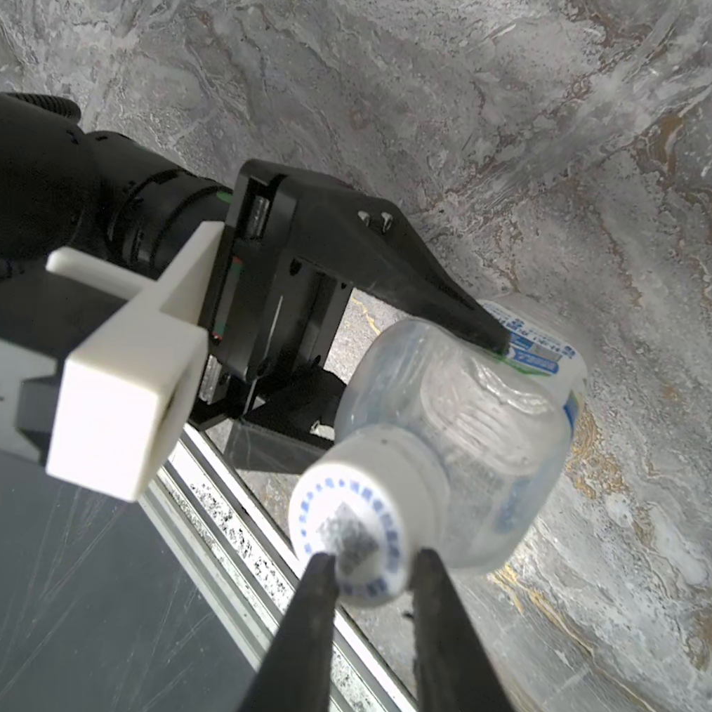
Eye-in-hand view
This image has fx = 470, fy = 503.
How much should the hand move in the plane at right angles to the fingers to point right at the whitish bottle cap?
0.003 m left, then 0.016 m up
